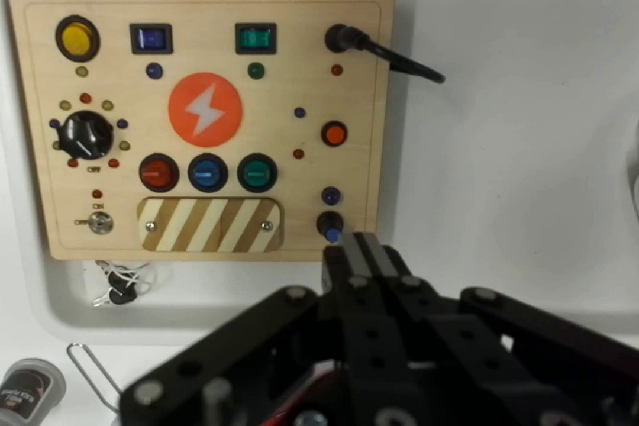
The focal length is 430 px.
the black dial near [86, 135] aperture needed: 3.1cm.
the yellow button near [76, 39]–the black dial near [86, 135] distance: 5.1cm.
camera depth of the pepper jar near [21, 393]: 30.0cm.
